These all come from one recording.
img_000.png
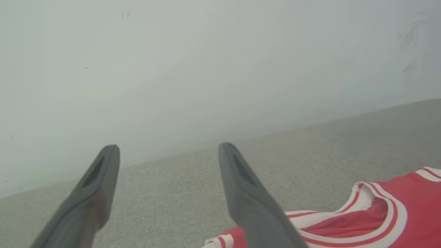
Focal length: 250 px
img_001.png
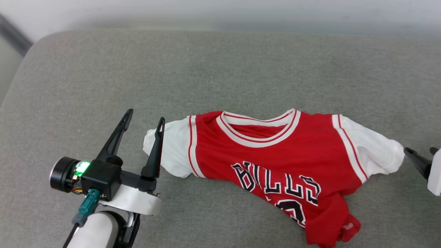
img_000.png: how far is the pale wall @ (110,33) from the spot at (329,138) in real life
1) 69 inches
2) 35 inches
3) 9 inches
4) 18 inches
4

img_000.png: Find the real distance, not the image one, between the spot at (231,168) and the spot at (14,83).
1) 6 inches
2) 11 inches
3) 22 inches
3

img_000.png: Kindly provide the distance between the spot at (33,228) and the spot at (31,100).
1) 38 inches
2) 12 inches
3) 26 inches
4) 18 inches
2

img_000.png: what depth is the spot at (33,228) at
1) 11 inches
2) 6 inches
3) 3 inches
1

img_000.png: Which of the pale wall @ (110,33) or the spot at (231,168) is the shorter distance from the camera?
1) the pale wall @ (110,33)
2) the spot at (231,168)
2

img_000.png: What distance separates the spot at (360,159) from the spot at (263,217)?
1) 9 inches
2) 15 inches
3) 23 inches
2

